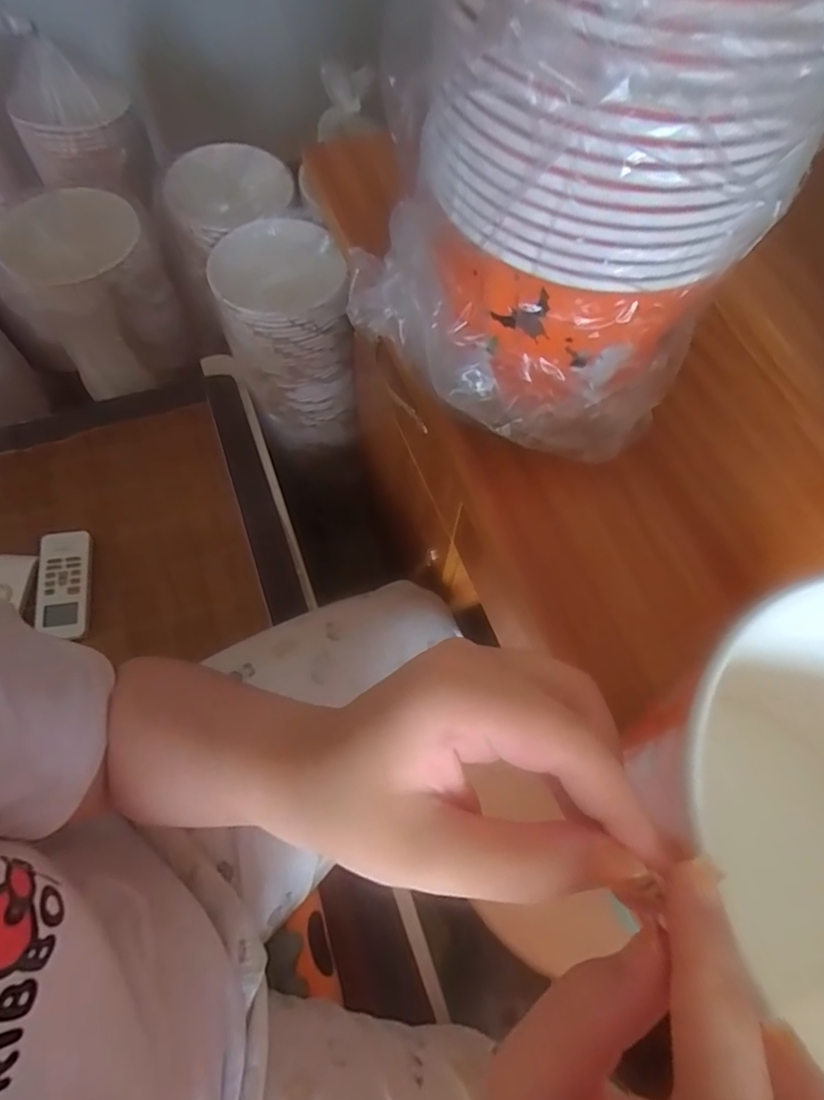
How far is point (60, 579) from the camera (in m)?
0.65
